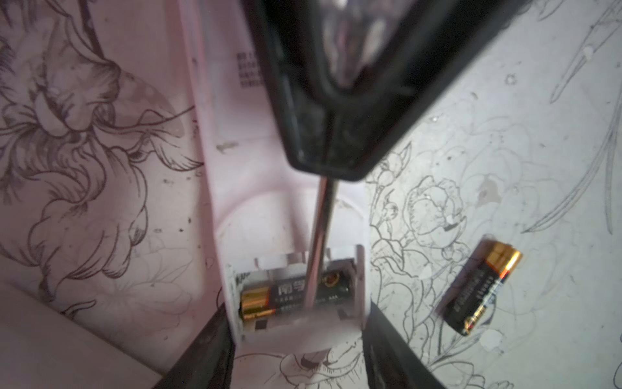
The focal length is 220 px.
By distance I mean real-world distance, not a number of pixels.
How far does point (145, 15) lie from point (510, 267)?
175 mm

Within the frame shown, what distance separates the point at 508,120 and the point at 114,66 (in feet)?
0.531

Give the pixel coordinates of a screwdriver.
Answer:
(317, 242)

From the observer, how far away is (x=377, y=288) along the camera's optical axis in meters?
0.102

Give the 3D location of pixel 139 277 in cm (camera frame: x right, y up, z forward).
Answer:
(-6.7, -3.5, 9.2)

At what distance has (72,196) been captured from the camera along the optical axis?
8.6cm

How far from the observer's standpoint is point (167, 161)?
8.7cm

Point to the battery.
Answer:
(266, 298)

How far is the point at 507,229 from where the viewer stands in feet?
0.339

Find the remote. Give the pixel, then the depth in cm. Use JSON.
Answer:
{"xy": [242, 188], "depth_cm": 7.2}

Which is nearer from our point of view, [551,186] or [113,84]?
[113,84]

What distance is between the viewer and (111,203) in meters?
0.087

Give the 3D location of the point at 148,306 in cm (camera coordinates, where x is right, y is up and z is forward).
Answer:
(-6.5, -4.7, 9.4)

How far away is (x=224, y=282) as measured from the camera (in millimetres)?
75

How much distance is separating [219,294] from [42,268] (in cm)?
7.1

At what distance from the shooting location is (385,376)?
0.242ft

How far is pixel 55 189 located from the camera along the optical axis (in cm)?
8.5
